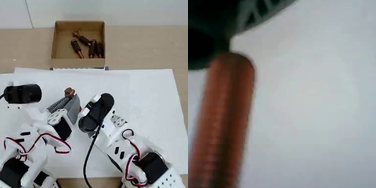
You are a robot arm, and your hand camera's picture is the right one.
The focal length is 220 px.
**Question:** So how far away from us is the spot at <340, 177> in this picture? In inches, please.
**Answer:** About 9.6 inches

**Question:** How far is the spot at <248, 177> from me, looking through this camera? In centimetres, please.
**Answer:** About 23.4 centimetres

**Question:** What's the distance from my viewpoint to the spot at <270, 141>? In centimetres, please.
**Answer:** About 25.5 centimetres

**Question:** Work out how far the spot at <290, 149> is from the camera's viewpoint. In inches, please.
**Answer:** About 10.0 inches

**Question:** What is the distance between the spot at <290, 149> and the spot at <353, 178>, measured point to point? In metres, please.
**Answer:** About 0.075 metres

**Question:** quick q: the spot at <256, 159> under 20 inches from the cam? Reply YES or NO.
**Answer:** YES

